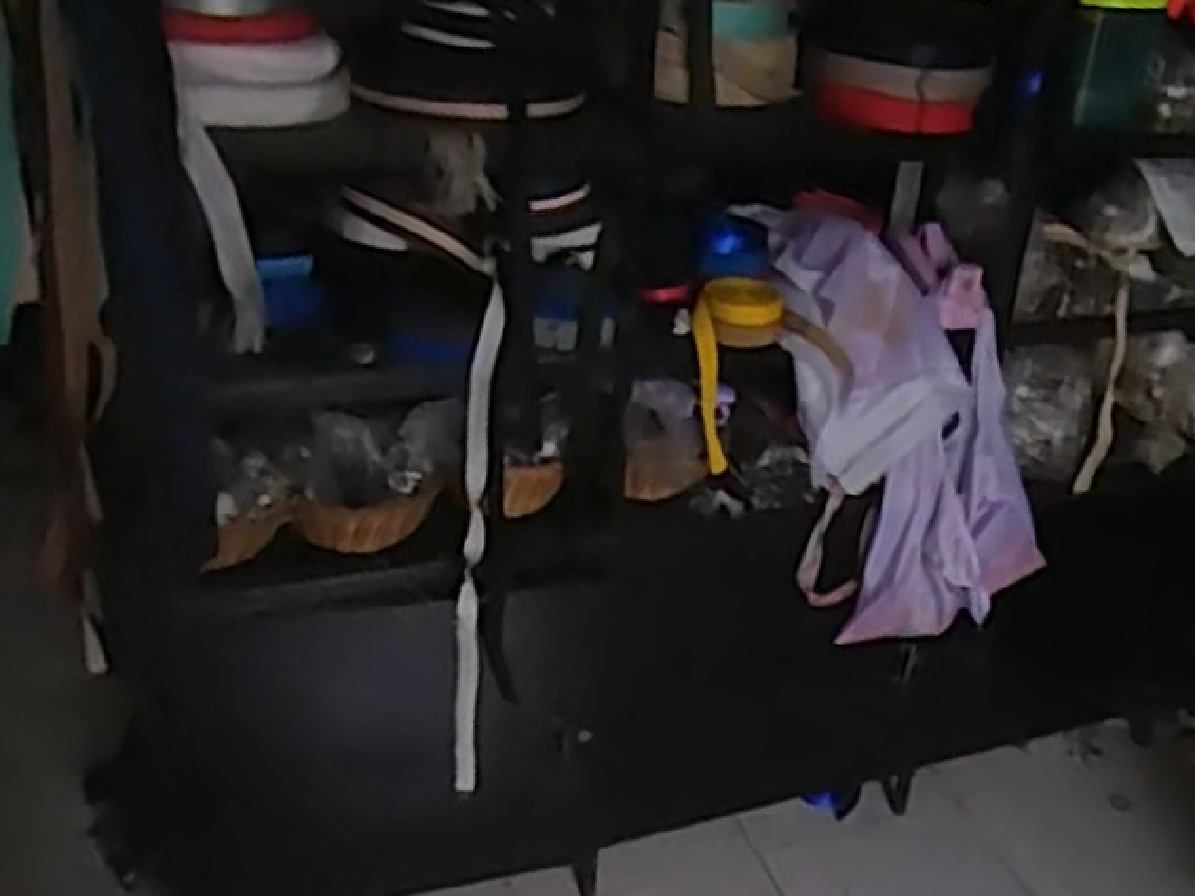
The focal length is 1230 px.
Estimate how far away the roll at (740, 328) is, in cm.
159.9
